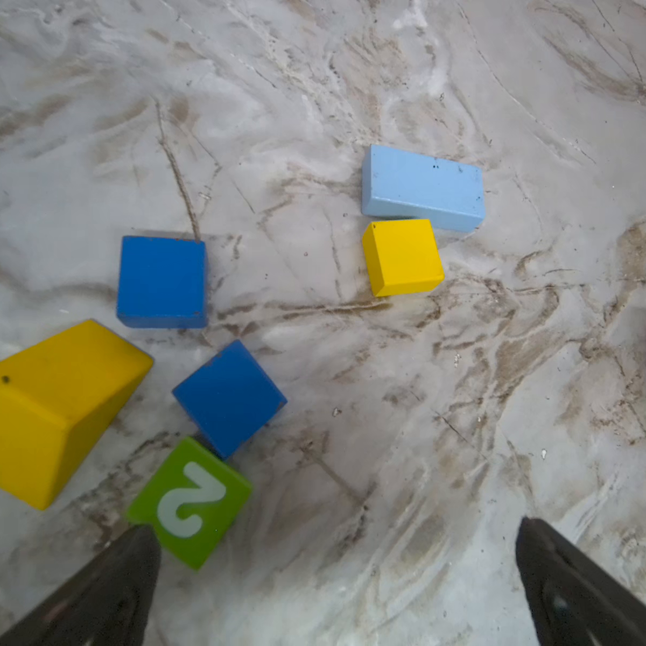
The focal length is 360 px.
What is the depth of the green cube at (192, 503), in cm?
11.9
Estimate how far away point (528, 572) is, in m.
0.088
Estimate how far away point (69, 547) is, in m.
0.124
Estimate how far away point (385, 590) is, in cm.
14.5
